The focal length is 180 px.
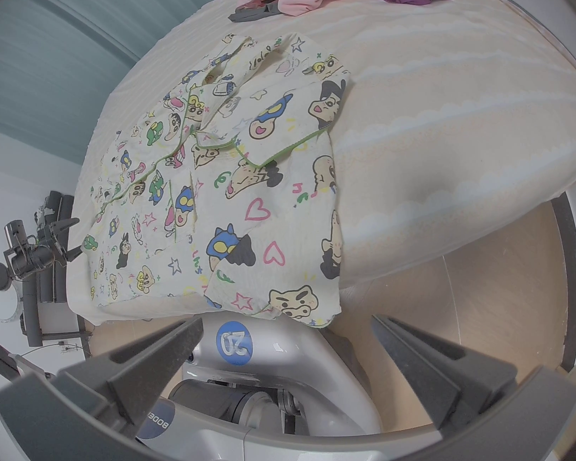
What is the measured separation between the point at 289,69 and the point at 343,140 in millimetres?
144

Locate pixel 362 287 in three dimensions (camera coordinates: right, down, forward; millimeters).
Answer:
(220, 168, 509)

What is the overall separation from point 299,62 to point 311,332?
444mm

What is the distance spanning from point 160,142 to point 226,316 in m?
0.361

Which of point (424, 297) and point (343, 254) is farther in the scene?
point (424, 297)

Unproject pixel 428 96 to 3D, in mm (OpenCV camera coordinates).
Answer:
(142, -132, 129)

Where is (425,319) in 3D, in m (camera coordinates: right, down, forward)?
(0.397, 0.255, 0.423)

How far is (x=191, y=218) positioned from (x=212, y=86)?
0.651 feet

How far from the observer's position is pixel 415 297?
448 millimetres

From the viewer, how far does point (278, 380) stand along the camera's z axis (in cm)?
29.9

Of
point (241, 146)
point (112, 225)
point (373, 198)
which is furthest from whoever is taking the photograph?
point (112, 225)

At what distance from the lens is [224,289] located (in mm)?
174

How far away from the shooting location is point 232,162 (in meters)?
0.181

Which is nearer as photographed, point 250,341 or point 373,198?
point 373,198

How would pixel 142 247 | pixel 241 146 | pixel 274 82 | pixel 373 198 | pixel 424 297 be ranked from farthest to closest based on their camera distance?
pixel 424 297
pixel 142 247
pixel 274 82
pixel 241 146
pixel 373 198

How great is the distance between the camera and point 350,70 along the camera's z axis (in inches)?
6.38

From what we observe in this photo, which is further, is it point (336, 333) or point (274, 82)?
point (336, 333)

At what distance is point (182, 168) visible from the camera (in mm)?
220

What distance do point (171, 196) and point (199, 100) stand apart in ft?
0.496

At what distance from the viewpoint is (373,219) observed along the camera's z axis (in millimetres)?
138

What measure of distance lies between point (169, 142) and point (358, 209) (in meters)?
0.290

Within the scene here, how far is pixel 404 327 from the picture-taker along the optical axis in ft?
0.219

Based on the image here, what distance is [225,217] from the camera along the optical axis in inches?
6.83
